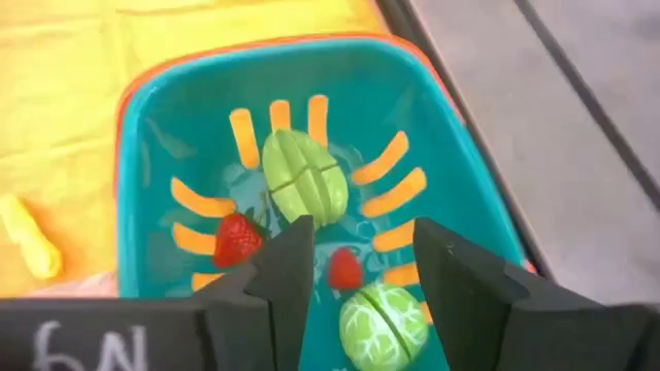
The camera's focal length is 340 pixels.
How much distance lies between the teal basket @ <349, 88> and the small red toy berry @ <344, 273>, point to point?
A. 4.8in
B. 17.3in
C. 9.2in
A
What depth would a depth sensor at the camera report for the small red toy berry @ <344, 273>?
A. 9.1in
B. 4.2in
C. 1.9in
A
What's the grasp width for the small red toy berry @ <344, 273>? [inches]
0.9in
